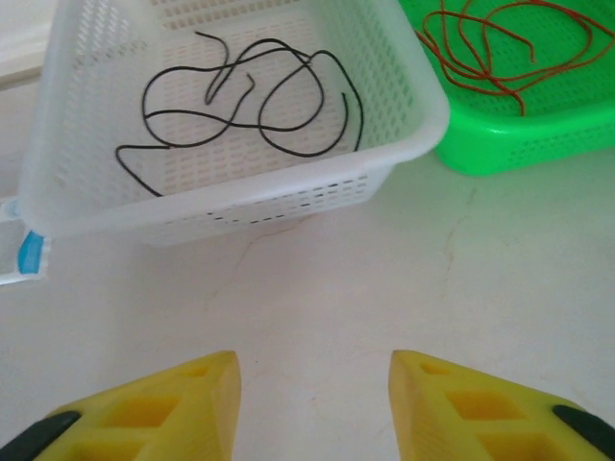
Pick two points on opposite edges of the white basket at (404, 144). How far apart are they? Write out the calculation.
True size ≈ 26.4 cm
Edge pixels: (29, 143), (425, 54)
Size in pixels = √((425 - 29)² + (143 - 54)²) = 406 px
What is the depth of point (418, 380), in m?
0.074
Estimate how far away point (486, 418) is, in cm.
7.2
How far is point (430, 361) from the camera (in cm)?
8.3
